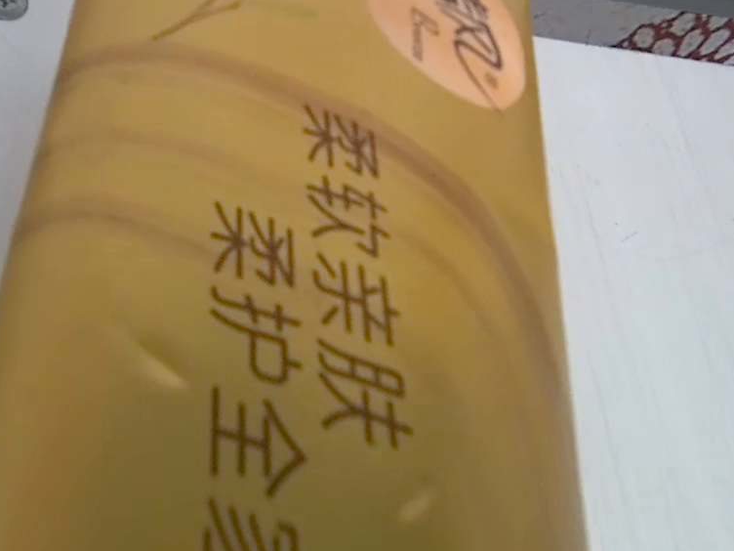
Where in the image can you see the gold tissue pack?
(264, 365)

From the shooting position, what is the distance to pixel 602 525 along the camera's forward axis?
0.552 ft

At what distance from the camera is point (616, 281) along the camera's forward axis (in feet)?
0.659

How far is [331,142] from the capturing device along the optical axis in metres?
0.088

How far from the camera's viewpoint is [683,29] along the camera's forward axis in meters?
0.478

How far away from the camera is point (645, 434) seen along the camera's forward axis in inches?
7.19

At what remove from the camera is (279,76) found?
3.52 inches

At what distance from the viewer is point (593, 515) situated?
0.169m
